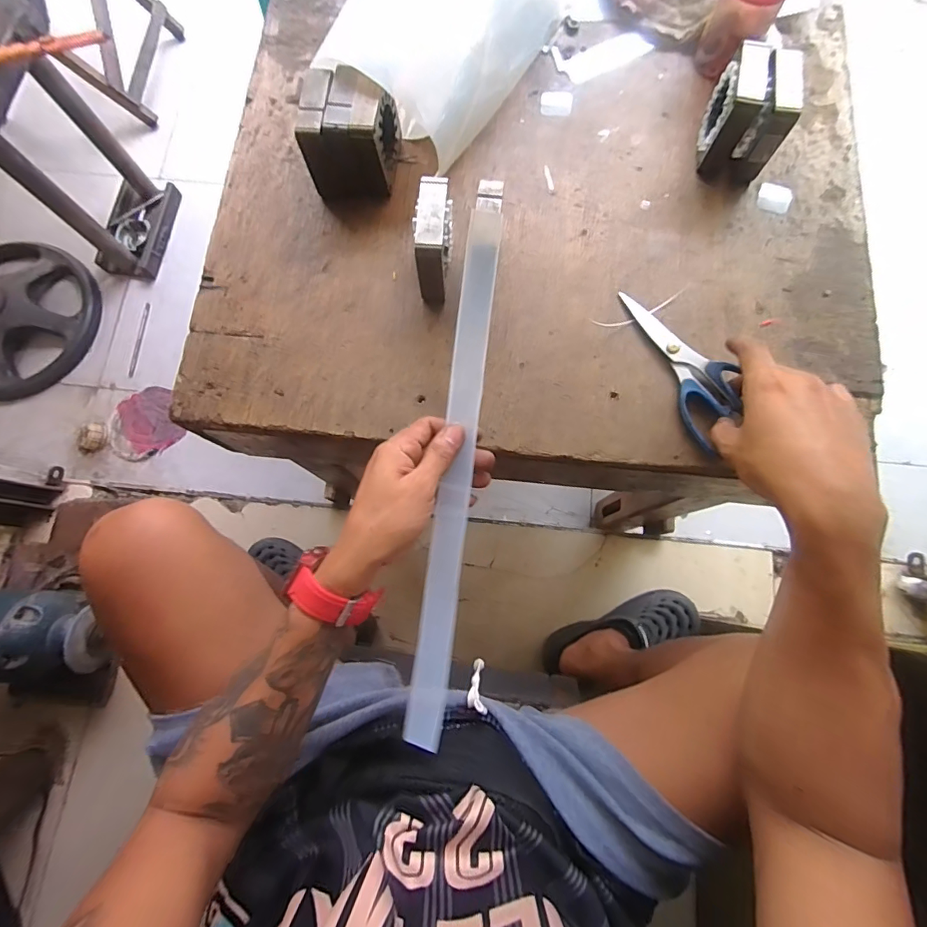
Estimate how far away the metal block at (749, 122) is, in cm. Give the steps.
Endpoints: (775, 45), (729, 185)
Actual span ~ 13.9 cm
Span in pixels = sqrt((775 - 729)**2 + (185 - 45)**2) = 147 px
Focal length ~ 460 px
Depth = focal length * actual span / span in pixels = 460 * 13.9 / 147 = 43.5 cm
